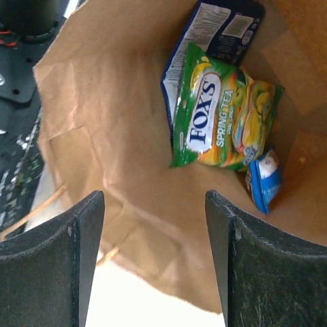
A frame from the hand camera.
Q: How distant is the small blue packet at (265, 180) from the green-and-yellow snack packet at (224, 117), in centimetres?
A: 9.3cm
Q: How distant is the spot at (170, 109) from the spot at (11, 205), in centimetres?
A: 20.1cm
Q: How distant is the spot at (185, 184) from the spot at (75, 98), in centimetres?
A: 15.5cm
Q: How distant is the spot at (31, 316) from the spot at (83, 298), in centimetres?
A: 3.9cm
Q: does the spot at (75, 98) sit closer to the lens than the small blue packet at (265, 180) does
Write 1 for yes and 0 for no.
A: 1
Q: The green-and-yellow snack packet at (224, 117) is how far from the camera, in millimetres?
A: 337mm
